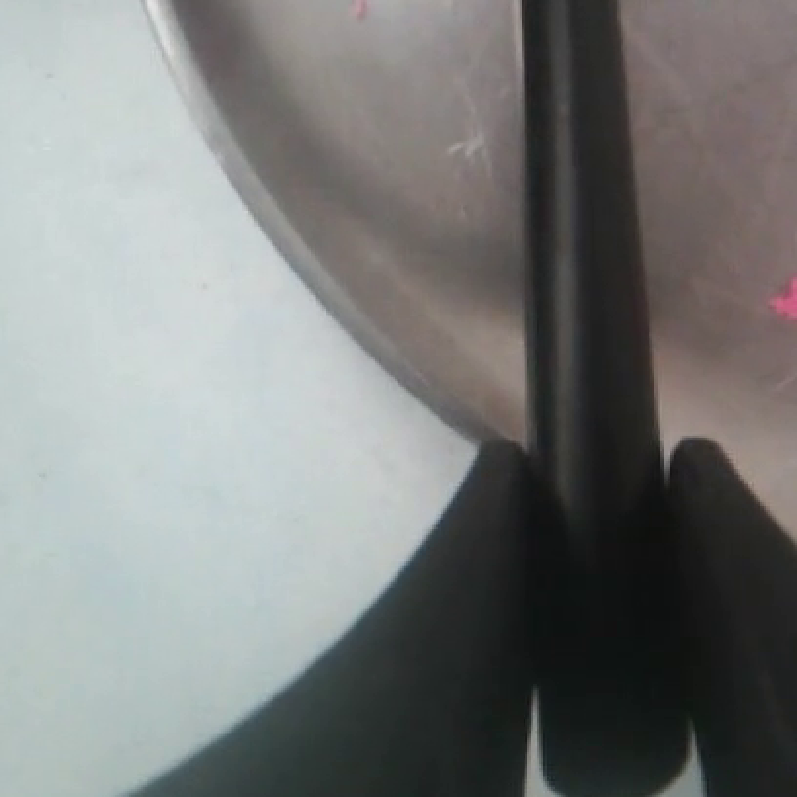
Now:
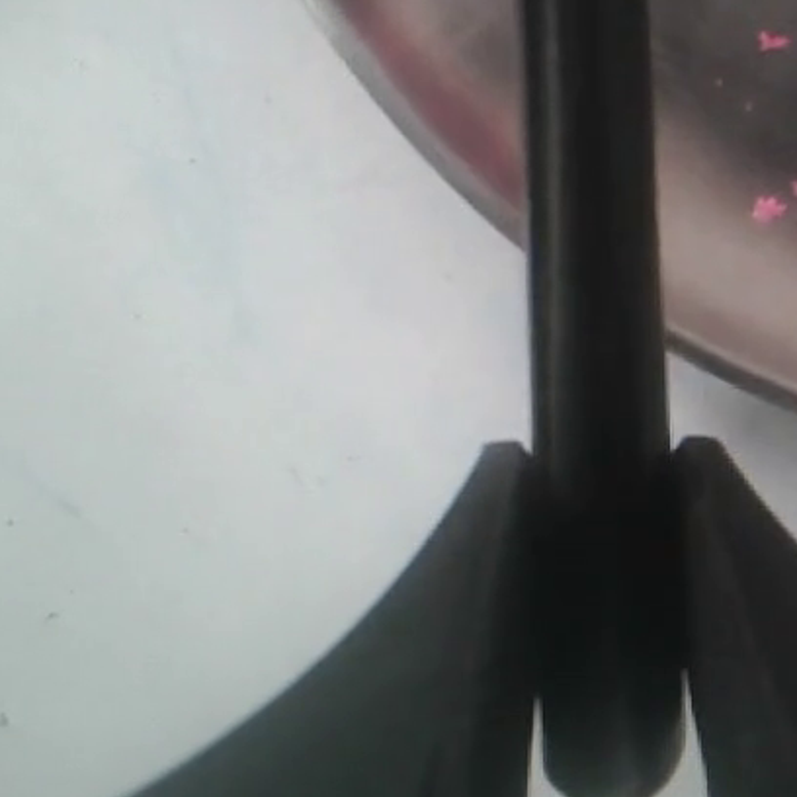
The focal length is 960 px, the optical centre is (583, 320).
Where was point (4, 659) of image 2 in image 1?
out of view
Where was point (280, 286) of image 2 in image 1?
[33, 297]
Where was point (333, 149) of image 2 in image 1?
[128, 169]
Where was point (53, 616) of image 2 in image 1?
out of view
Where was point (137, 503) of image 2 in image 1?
out of view
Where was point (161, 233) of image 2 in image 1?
out of view
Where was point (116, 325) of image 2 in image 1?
out of view
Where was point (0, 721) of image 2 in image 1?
out of view
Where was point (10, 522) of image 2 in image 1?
out of view
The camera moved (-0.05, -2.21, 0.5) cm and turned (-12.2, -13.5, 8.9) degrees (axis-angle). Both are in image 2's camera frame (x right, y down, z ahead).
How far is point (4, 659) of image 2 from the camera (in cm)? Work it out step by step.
Same point in image 1: out of view, so can't triangulate
Estimated depth: about 19.4 cm
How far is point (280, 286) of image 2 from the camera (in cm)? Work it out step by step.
Same point in image 1: (33, 297)
Lens distortion: small
With the camera's turn undone = (33, 297) rotated by (12.2, 13.5, -8.9) degrees = (283, 164)
Parallax in y = 164 - 286 = -122 px
Pixels from centre = 164 - 320 = -156 px
Depth = (focal length * move down - pixels from centre * move ahead) / parallax = (960 * (-2.21) - (-156) * 0.5) / (-122) = (-2121.6 - (-78)) / (-122) = -2043.6 / (-122) = 16.8 cm
